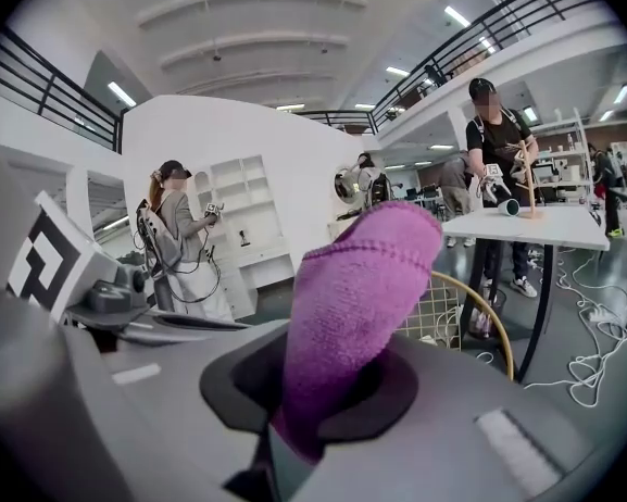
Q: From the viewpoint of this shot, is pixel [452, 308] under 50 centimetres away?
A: Nope
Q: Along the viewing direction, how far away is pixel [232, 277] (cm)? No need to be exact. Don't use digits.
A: One hundred sixty-one centimetres
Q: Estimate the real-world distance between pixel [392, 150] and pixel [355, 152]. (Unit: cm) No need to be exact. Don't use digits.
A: Two hundred ninety-five centimetres
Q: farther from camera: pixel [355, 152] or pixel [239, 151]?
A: Pixel [355, 152]
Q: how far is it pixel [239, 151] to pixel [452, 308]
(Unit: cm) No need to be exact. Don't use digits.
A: Two hundred seventy-seven centimetres
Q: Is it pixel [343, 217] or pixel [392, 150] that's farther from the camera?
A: Pixel [392, 150]
